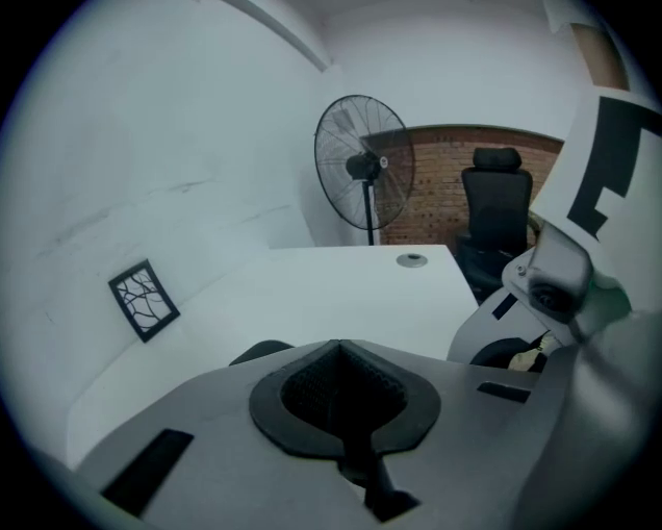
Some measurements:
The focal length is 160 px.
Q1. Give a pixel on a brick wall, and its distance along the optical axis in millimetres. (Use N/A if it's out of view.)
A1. [446, 170], 1149 millimetres

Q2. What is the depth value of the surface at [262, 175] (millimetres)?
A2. Approx. 553 millimetres.

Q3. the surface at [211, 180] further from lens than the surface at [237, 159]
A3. No.

